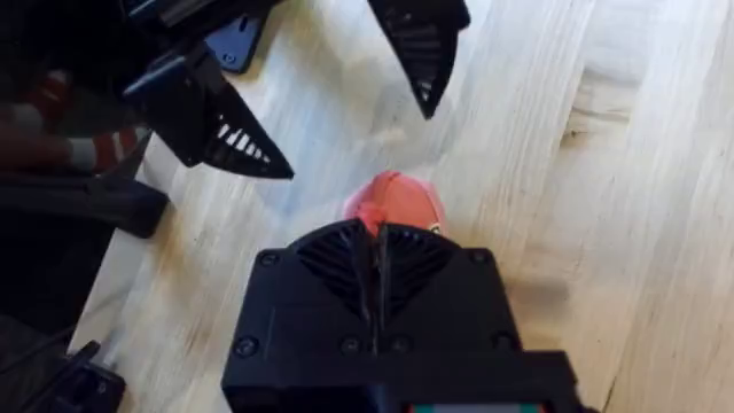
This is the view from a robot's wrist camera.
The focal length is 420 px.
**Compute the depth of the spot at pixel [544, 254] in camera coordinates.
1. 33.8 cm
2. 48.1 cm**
1. 33.8 cm

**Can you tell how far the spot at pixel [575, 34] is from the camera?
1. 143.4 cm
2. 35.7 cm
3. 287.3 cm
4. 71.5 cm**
2. 35.7 cm

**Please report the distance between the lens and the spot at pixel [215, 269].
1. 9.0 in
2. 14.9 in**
2. 14.9 in

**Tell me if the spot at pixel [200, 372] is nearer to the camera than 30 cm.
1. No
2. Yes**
1. No

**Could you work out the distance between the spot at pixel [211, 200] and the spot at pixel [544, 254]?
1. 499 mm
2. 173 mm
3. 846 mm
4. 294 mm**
4. 294 mm

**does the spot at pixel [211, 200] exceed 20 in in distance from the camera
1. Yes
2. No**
2. No

